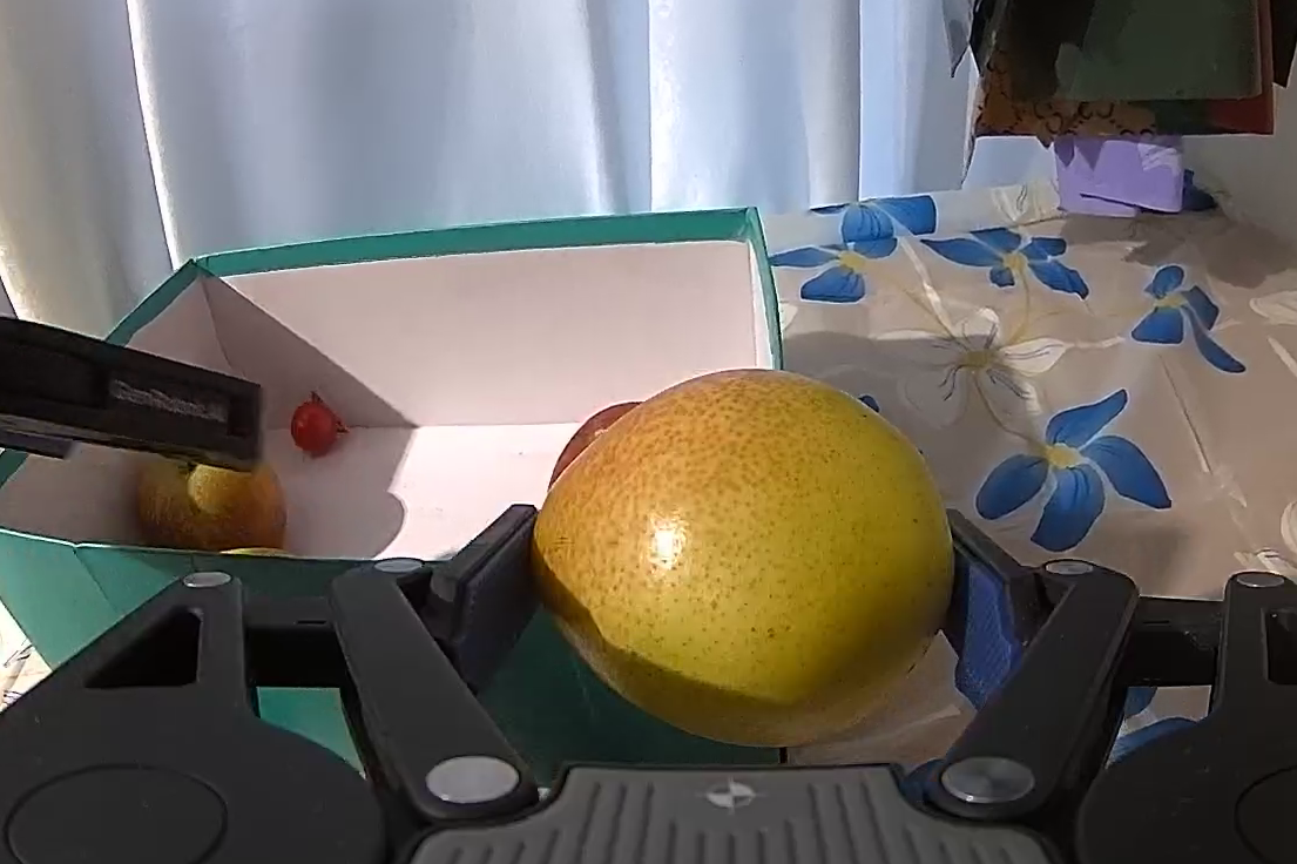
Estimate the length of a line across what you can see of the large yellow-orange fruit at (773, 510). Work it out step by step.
Actual size ~ 5.0 cm
Endpoints: (648, 714), (845, 393)
Size in the image = sqrt((845 - 648)**2 + (714 - 393)**2) = 377 px
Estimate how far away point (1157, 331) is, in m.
0.428
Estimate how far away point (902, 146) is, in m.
0.625
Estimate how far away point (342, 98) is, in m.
0.506
